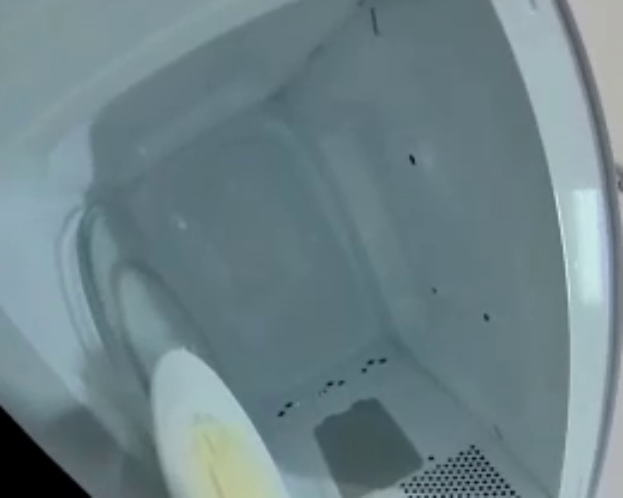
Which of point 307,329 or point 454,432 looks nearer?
point 454,432

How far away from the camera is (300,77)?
0.902 ft

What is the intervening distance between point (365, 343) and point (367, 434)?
11.9 centimetres

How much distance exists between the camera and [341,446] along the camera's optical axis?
28.5 cm

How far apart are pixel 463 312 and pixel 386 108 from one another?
0.475ft

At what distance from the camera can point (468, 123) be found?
160 mm

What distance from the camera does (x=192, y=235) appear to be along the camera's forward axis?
12.80 inches

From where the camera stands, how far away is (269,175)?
1.126 feet

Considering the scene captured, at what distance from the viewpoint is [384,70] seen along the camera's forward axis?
7.54 inches

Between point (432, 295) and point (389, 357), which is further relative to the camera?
point (389, 357)

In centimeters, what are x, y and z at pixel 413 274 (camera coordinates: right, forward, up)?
(8.7, 31.8, -1.9)

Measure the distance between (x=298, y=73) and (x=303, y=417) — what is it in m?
0.302

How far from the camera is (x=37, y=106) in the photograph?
0.098 metres

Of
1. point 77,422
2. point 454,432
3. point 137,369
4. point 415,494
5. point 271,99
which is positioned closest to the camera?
point 77,422

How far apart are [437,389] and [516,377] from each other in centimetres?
11.7

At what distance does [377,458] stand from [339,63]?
27.7 cm

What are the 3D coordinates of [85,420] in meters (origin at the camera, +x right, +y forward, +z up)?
(-0.079, 0.100, -0.057)

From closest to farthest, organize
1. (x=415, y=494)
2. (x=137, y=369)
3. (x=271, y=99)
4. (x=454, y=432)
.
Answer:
(x=137, y=369), (x=415, y=494), (x=454, y=432), (x=271, y=99)

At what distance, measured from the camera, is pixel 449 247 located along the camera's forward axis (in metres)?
0.249

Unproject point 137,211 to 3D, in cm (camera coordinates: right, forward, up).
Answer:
(-14.8, 30.0, 3.8)

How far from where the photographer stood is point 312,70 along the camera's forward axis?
10.05 inches

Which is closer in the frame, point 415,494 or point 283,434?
point 415,494

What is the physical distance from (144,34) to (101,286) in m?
0.106
